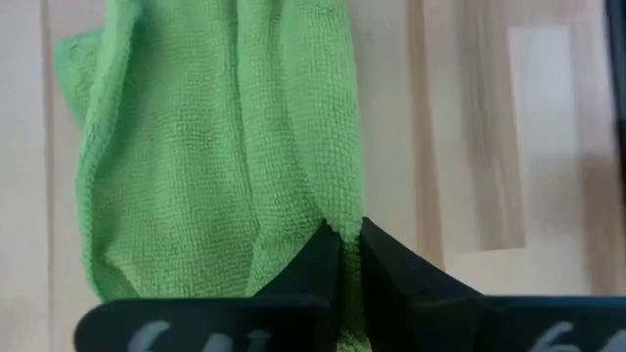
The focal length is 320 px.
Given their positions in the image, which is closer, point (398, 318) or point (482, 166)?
point (398, 318)

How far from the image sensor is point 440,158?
148 millimetres

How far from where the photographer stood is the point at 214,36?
13.4cm

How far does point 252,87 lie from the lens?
12.3 centimetres

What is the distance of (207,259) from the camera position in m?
0.125

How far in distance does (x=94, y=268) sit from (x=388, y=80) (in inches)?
5.79

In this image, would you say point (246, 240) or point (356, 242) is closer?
point (356, 242)

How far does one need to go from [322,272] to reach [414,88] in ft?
0.357

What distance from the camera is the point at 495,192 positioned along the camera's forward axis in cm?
15.1

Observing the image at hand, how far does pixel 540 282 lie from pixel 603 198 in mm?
52

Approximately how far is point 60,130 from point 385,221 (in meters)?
0.148

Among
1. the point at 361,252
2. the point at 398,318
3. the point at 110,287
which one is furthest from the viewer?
the point at 110,287

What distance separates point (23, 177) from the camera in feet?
0.432

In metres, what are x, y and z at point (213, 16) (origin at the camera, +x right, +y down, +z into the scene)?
(-0.043, -0.069, 0.133)

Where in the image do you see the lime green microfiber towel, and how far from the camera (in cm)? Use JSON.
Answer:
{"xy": [215, 147], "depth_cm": 13.0}

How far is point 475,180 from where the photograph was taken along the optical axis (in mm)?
150

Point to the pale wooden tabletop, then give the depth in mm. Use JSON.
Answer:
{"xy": [470, 127], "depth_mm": 149}

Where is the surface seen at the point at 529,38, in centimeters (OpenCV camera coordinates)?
(10.3, -6.8, 15.0)

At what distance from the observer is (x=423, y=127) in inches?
5.78
